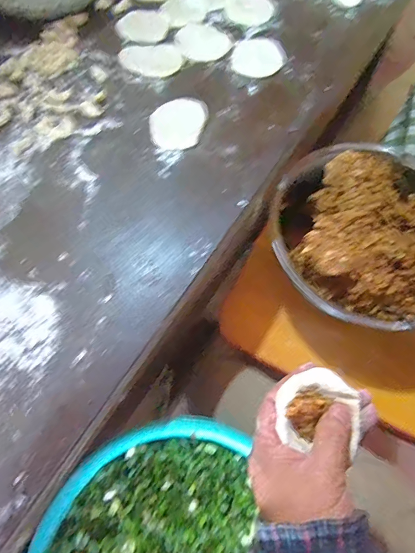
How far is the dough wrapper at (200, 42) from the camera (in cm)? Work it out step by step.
Endpoints: (175, 42), (232, 42)
Actual size ≈ 8.3 cm
Apparent size = 232 − 175 = 57 px
Focal length ≈ 380 px
Distance from the camera = focal length × actual size / apparent size = 380 × 8.3 / 57 = 55.3 cm
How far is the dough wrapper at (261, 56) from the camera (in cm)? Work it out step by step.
Endpoints: (230, 58), (286, 58)
Actual size ≈ 7.9 cm
Apparent size = 286 − 230 = 56 px
Distance from the camera = focal length × actual size / apparent size = 380 × 7.9 / 56 = 53.6 cm
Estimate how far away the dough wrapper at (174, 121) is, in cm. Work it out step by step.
Endpoints: (149, 119), (208, 119)
Actual size ≈ 7.4 cm
Apparent size = 208 − 149 = 59 px
Distance from the camera = focal length × actual size / apparent size = 380 × 7.4 / 59 = 47.7 cm
